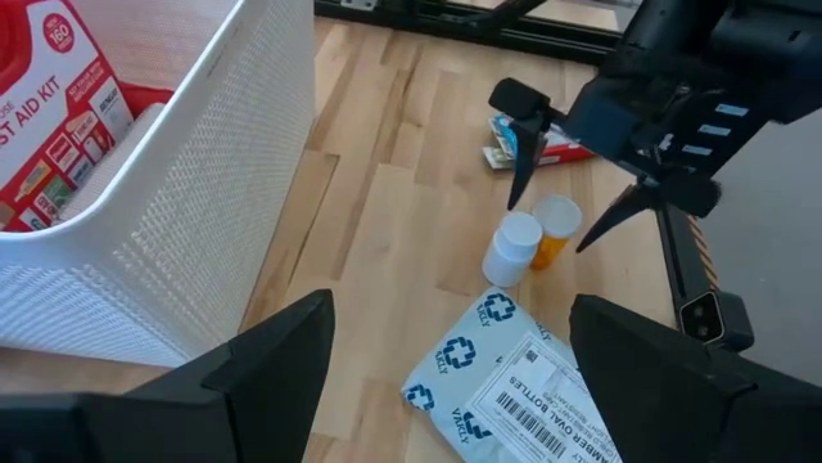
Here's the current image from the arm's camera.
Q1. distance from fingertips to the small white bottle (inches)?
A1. Approx. 10.4 inches

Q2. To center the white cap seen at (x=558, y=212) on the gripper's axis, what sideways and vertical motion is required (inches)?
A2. Right: 4.9 inches, then down: 2.3 inches

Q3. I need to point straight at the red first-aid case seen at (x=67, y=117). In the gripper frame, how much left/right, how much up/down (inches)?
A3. Left: 12.6 inches, then up: 1.2 inches

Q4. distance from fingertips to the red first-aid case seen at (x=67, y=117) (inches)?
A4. Approx. 16.8 inches

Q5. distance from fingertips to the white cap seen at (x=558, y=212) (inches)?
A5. Approx. 12.2 inches

